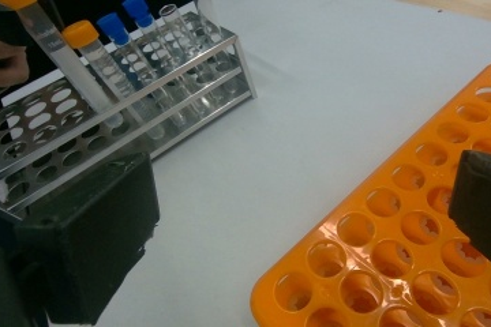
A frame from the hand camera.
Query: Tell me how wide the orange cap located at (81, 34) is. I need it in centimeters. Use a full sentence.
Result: To fit around the orange cap located at (81, 34), the fingers should spread 2.0 cm.
